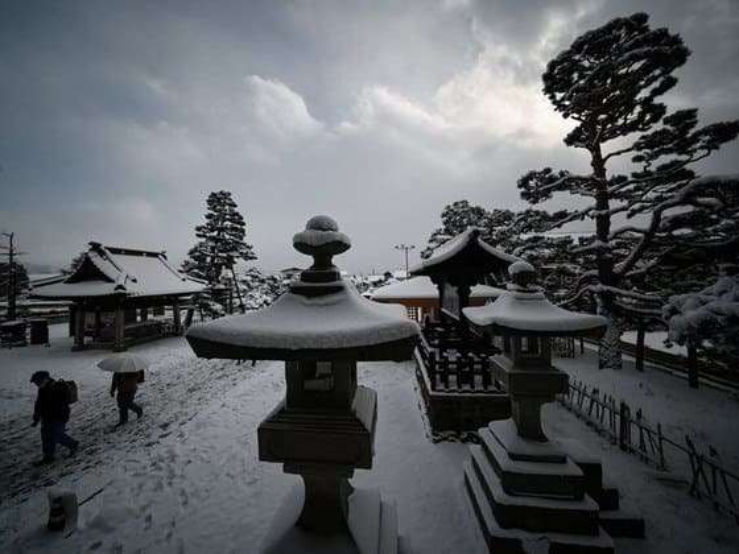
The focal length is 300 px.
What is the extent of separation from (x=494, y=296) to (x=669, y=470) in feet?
26.9

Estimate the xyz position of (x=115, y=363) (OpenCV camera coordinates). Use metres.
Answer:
(-6.33, 2.15, 6.99)

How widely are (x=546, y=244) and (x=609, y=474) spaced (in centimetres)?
932

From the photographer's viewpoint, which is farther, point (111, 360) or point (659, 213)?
point (659, 213)

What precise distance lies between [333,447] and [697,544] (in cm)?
524

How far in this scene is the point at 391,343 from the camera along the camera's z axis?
2290 mm

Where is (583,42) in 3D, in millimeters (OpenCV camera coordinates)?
(7226, -7972, 10715)

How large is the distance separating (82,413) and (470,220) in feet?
74.9

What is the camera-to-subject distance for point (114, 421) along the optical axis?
7.50m

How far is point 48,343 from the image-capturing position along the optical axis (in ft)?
52.7

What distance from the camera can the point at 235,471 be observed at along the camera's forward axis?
5566mm

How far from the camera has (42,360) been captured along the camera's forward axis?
12853mm

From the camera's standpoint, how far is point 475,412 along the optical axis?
6772 millimetres

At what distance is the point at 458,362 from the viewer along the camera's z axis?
704 cm

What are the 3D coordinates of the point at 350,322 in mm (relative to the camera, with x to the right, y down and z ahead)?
(-175, 379, 2450)

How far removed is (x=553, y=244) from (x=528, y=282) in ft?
31.2

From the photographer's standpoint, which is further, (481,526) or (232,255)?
(232,255)

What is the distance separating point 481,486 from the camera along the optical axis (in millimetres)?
4834

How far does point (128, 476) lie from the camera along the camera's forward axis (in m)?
5.26

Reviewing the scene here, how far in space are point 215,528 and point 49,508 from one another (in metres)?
2.50

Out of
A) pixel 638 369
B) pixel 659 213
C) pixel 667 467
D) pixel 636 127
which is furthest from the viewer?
pixel 638 369

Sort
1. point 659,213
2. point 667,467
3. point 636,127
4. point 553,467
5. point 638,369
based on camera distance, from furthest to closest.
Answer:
point 638,369, point 636,127, point 659,213, point 667,467, point 553,467

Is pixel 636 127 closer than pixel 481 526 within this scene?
No
